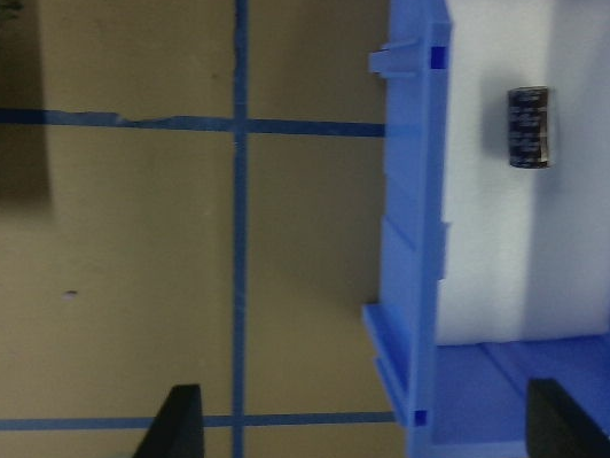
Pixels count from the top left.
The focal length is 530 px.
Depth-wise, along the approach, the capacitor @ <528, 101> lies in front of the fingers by 21.0 cm.
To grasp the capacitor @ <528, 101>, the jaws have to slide right.
